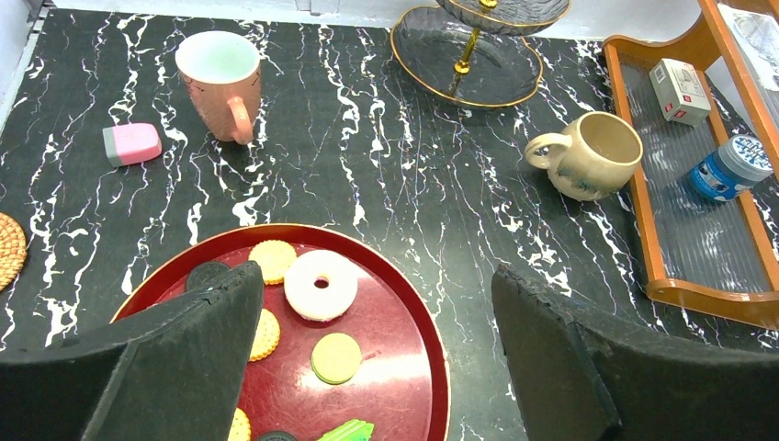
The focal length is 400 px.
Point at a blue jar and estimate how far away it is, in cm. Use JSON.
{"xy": [730, 168], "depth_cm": 51.4}
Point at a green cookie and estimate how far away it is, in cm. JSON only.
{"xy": [336, 357], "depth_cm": 36.2}
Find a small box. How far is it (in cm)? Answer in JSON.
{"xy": [680, 90], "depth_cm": 62.2}
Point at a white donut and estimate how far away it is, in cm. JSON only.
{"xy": [321, 284], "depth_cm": 39.5}
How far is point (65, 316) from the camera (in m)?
0.35
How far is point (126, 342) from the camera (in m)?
0.07
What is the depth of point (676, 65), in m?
0.66
